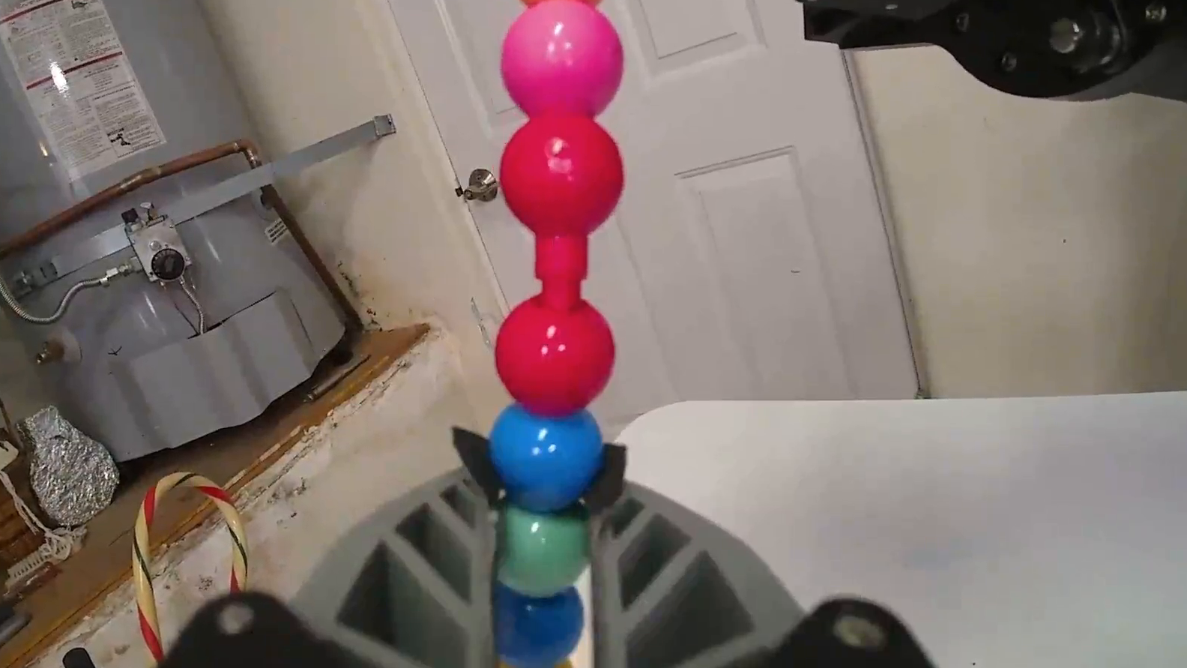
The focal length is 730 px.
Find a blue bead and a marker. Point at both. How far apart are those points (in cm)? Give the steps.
Blue bead: at (545, 461), depth ≈ 12.0 cm
Marker: at (562, 167), depth ≈ 11.4 cm
Offset across the image ≈ 4.8 cm
Depth offset = 12.0 − 11.4 = 0.6 cm
Distance = √(offset across the image² + depth offset²) = √(4.8² + 0.6²) = 4.8 cm
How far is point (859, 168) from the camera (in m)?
1.168
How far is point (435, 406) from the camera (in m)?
1.643
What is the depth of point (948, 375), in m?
1.233
